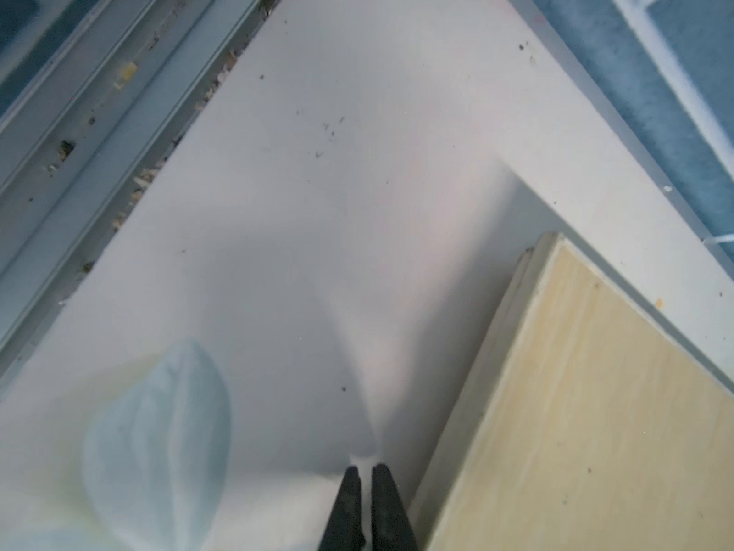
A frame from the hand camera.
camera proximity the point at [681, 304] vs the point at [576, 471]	the point at [576, 471]
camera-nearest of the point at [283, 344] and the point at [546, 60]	the point at [283, 344]
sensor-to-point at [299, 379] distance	100 millimeters
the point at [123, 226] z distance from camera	88 millimeters
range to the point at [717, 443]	140 millimeters
